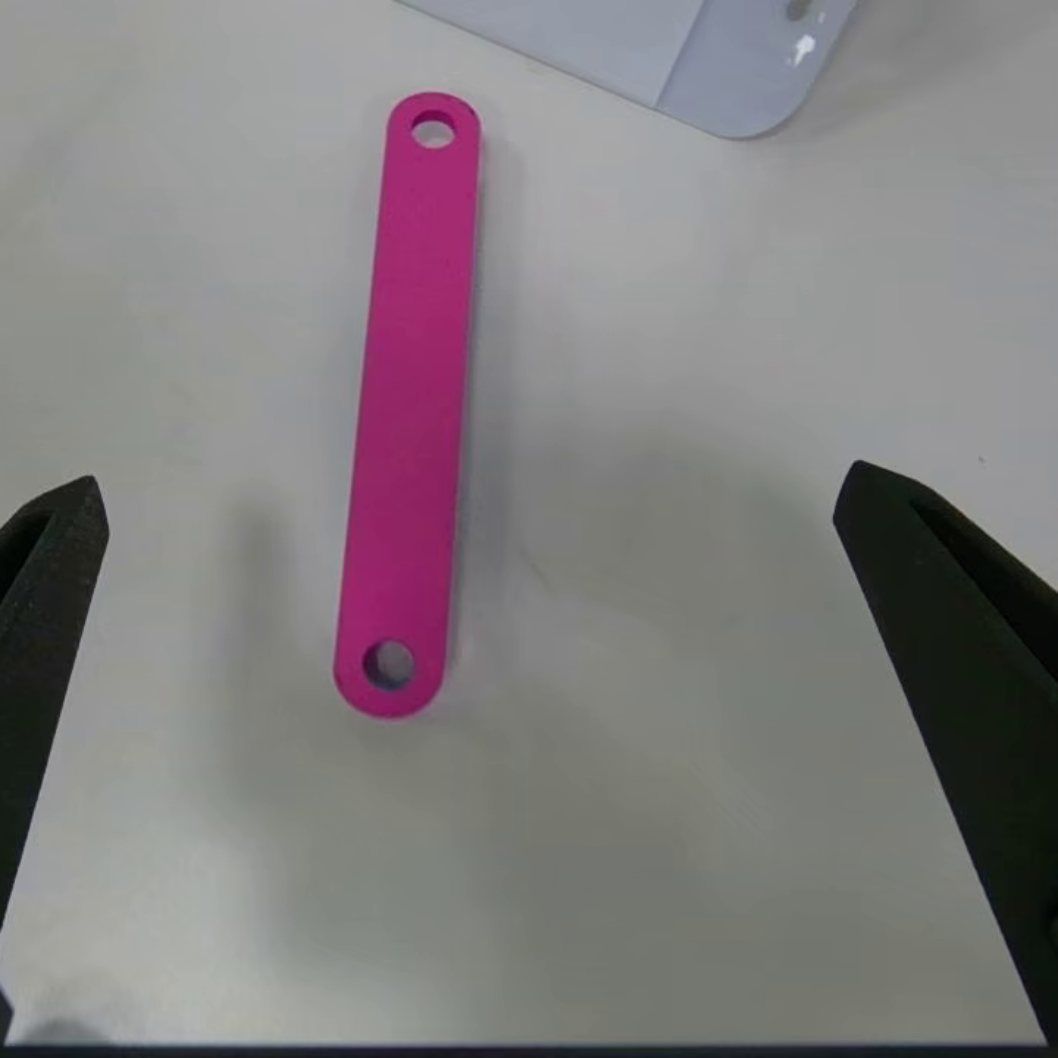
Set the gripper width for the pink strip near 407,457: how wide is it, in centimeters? about 1.9cm
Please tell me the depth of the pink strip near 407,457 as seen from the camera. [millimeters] about 180mm
